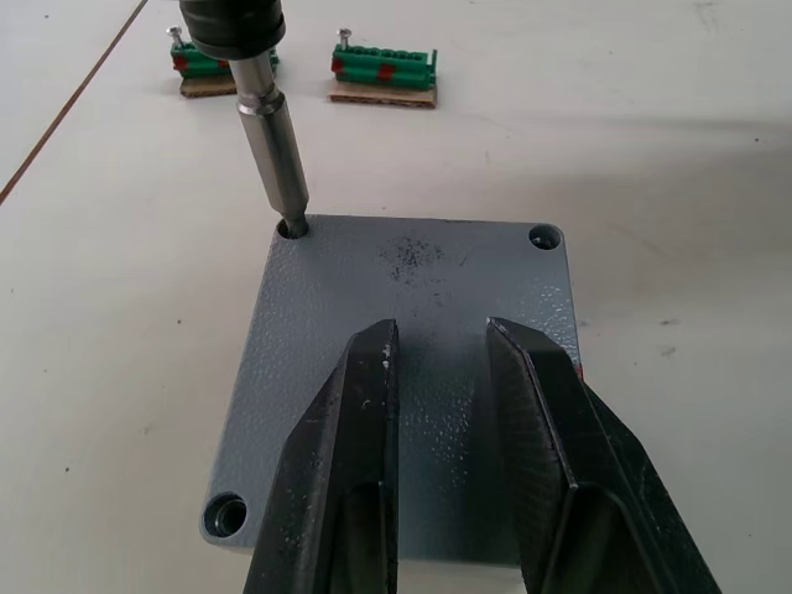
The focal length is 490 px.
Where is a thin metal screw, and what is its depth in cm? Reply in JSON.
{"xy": [177, 40], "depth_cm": 21.4}
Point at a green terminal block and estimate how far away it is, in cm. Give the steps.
Location: (355, 62)
Endpoints: (332, 54), (434, 67)
Size in the image = sqrt((434 - 332)**2 + (67 - 54)**2) = 103 px
Real size ~ 4.6 cm
Distance from the camera = focal length * real size / size in the image = 490 * 4.6 / 103 = 21.9 cm
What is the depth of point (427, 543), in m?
0.08
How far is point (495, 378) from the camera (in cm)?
9.4
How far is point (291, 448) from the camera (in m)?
0.07
